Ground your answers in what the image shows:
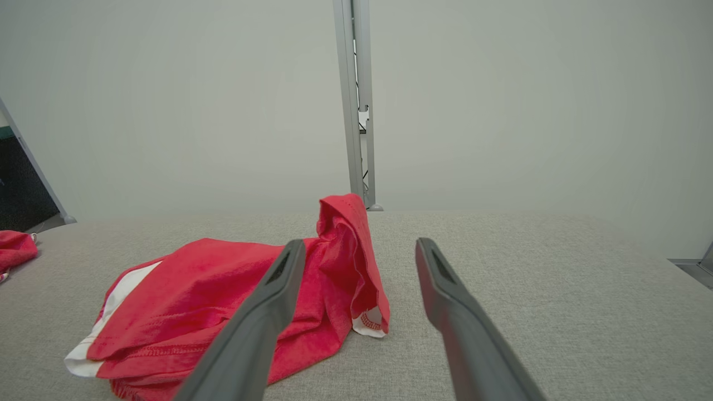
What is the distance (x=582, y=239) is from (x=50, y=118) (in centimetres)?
125.7

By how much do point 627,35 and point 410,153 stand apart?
49.3cm

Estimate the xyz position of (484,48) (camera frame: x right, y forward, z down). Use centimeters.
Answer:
(27.3, 57.7, -36.8)

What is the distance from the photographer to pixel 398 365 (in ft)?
0.690

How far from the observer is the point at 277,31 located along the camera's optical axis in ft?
1.967

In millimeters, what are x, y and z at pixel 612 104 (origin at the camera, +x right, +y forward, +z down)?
(566, 585, -257)

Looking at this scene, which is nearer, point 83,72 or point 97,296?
point 97,296

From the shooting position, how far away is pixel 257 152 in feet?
2.385

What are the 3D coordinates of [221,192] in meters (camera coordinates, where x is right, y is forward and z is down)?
(-0.388, 0.789, -0.083)

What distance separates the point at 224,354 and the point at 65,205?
122.1 cm

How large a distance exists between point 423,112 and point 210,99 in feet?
1.716

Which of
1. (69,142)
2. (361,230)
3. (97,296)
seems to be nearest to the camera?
(361,230)

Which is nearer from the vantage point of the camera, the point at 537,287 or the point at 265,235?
the point at 537,287

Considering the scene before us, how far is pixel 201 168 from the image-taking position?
0.760m

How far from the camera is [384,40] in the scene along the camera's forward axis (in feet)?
1.957

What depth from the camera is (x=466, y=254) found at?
0.333m

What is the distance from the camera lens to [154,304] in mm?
207

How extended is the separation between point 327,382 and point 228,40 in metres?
0.723

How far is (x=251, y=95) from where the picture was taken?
0.664 m

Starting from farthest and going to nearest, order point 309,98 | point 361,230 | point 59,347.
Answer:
1. point 309,98
2. point 59,347
3. point 361,230

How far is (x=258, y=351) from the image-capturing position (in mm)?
67

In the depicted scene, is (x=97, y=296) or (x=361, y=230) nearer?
(x=361, y=230)

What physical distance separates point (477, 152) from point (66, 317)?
2.535 feet
